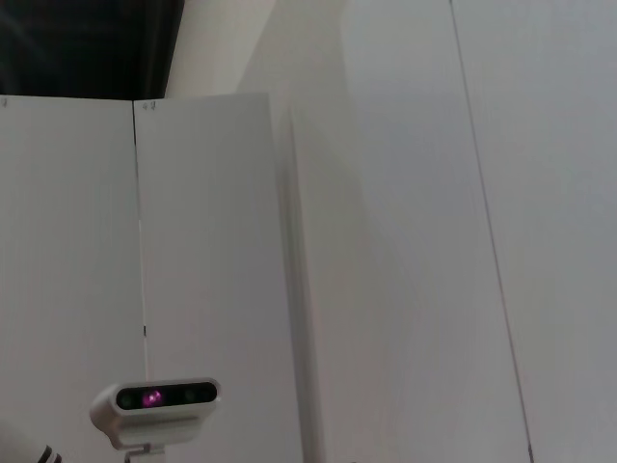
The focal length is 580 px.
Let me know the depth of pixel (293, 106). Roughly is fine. Roughly 114 cm.
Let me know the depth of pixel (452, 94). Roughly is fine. Roughly 71 cm.
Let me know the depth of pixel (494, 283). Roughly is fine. Roughly 68 cm.
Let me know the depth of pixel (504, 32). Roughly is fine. Roughly 63 cm.
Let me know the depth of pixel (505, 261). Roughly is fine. Roughly 66 cm.
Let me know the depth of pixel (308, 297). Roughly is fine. Roughly 113 cm.
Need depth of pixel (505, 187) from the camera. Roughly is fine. Roughly 65 cm from the viewpoint.
